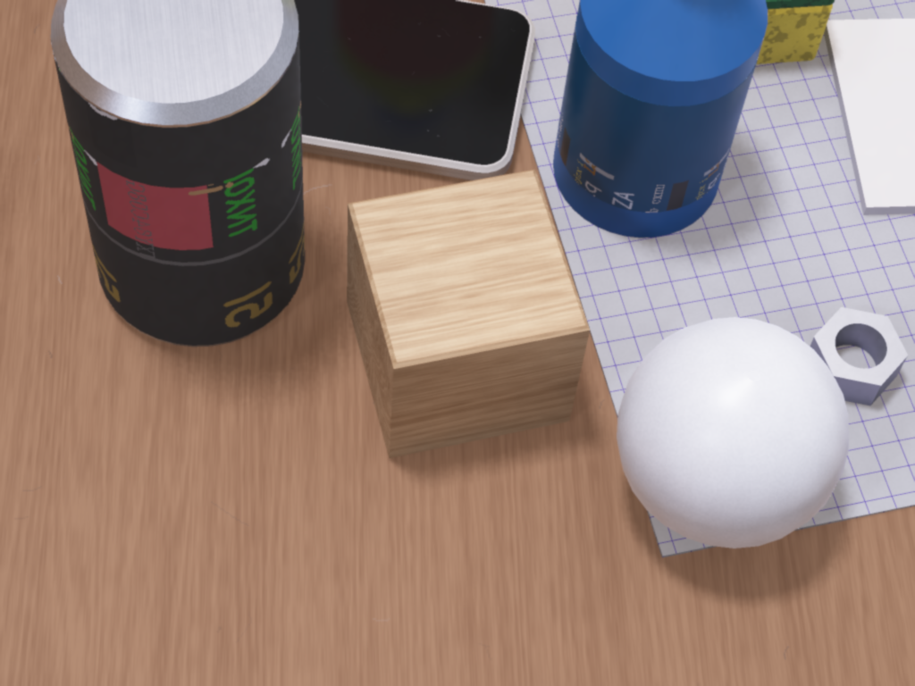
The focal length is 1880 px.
Now find how far the can near x=188, y=158 is from the nut near x=870, y=340. Roughly is fine.
0.23 m
which one is more distant the can near x=188, y=158 or the nut near x=870, y=340
The nut
How far does the camera sit from the block near x=464, y=312? Roughly is fine.
0.53 m
What's the range from the camera to the ball near x=733, y=432? Roughly is fine.
0.51 m
Estimate the distance that separates the block near x=464, y=312 and the ball near x=733, y=432. Roughly is fine.
0.08 m
Measure how far the surface at x=270, y=440 and the surface at x=591, y=217 are from each other. Roughly is fine.
0.13 m
